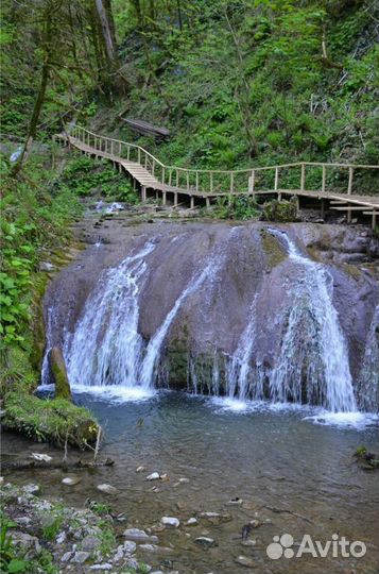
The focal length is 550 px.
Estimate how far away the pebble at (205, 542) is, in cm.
516.4
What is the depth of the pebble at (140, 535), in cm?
519.5
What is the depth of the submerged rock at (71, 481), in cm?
644.7
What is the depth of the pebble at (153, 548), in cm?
498.4
